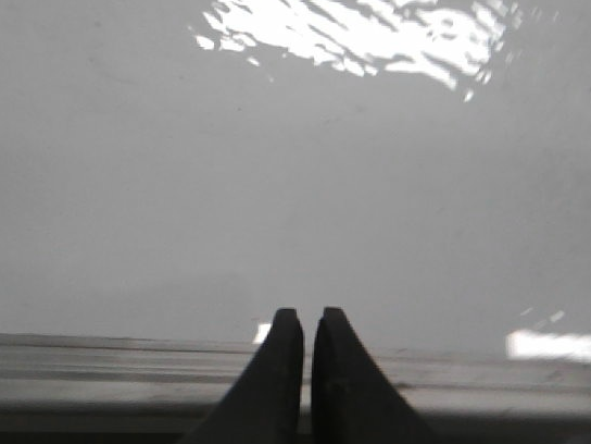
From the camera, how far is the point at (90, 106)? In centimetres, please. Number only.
16.2
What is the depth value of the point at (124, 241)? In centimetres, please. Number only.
16.1
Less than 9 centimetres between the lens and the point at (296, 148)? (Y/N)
N
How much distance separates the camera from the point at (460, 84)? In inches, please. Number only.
7.5
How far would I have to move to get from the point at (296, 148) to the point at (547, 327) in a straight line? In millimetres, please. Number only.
110
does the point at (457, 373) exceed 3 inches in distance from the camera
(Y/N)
Y
